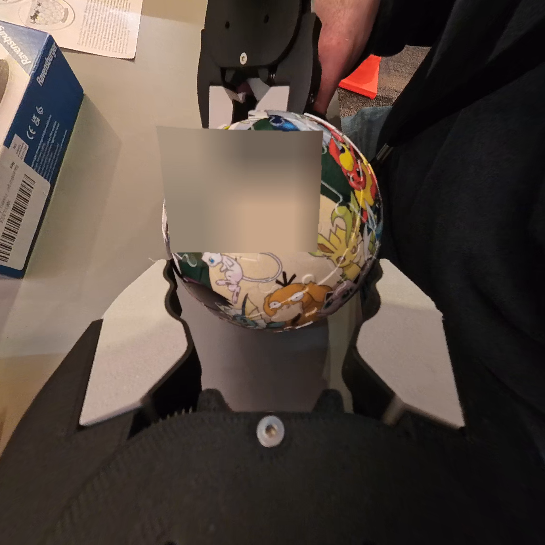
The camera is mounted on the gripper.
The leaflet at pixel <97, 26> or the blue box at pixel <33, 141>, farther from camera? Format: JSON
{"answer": "leaflet"}
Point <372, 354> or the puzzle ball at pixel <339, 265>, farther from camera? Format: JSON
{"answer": "puzzle ball at pixel <339, 265>"}
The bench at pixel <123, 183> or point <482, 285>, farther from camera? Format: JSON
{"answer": "bench at pixel <123, 183>"}
